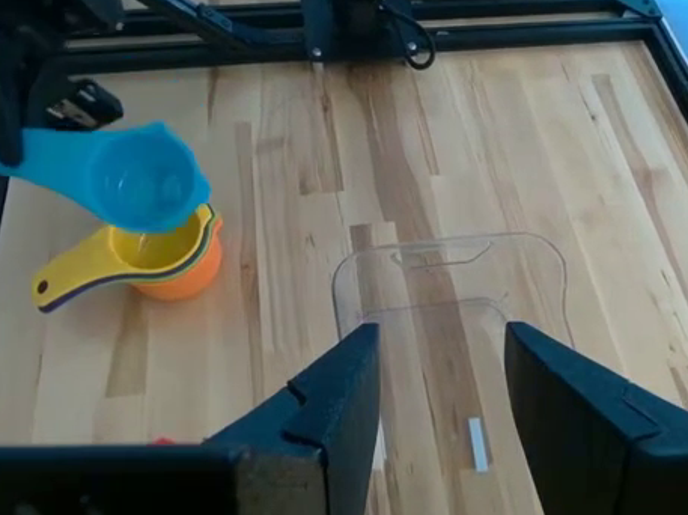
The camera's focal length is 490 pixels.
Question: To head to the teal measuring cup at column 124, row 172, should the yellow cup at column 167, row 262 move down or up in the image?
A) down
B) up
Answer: B)

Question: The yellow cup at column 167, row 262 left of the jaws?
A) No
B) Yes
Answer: B)

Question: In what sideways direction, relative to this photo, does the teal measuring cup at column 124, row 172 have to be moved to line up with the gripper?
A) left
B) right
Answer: B)

